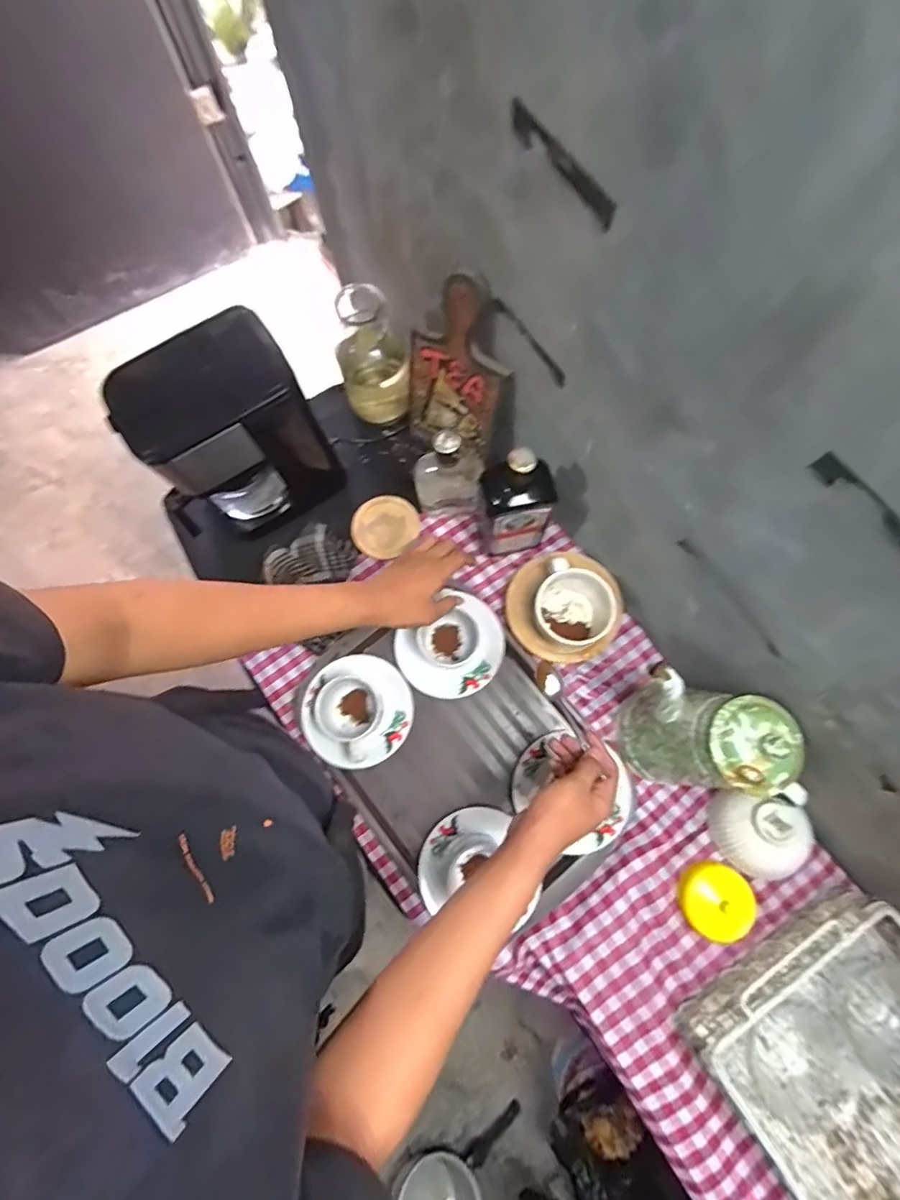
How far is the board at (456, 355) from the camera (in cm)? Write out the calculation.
Edges: (470, 274), (465, 446)
True size ≈ 22.3 cm
Apparent size = sqrt((470 - 465)^2 + (446 - 274)^2) = 172 px
Focal length ≈ 520 px
Distance = focal length * true size / apparent size = 520 * 22.3 / 172 = 67.4 cm
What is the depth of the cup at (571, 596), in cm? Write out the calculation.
Edges: (537, 589), (613, 625)
True size ≈ 11.1 cm
Apparent size = sqrt((613 - 537)^2 + (625 - 589)^2) = 84 px
Distance = focal length * true size / apparent size = 520 * 11.1 / 84 = 68.7 cm
